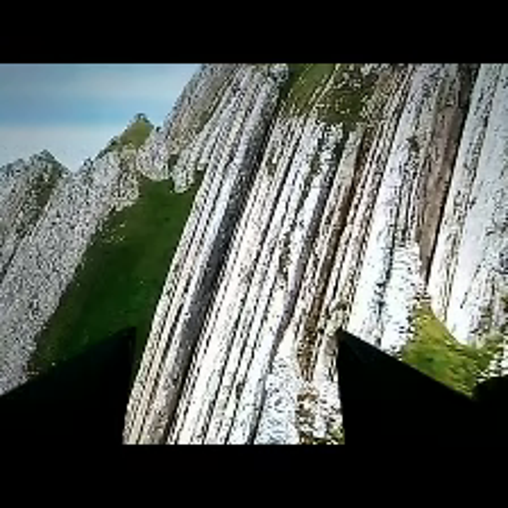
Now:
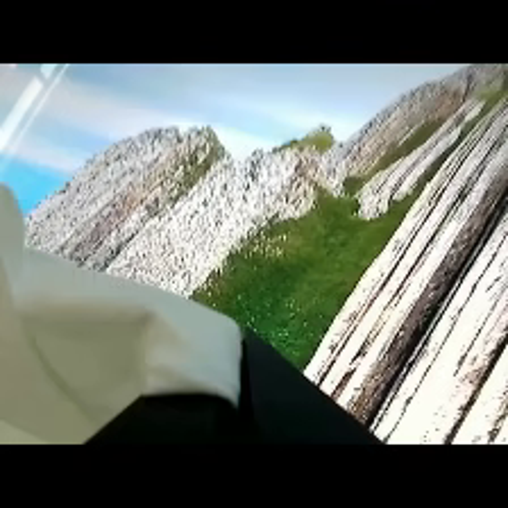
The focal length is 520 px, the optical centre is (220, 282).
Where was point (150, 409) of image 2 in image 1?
on the gripper
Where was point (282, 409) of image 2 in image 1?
on the gripper
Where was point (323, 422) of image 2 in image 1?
on the gripper
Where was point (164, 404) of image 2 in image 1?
on the gripper
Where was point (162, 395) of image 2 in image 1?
on the gripper
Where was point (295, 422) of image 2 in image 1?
on the gripper
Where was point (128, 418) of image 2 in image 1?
on the gripper
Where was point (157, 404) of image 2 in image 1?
on the gripper
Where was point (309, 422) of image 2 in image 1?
on the gripper
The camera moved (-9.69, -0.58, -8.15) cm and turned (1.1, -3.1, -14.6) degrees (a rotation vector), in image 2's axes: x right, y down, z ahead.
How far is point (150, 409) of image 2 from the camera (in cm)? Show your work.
Same point in image 1: it moves with the camera, so can't triangulate
Estimated depth ≈ 10.8 cm
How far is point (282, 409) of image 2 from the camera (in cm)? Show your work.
Same point in image 1: it moves with the camera, so can't triangulate
Estimated depth ≈ 10.9 cm
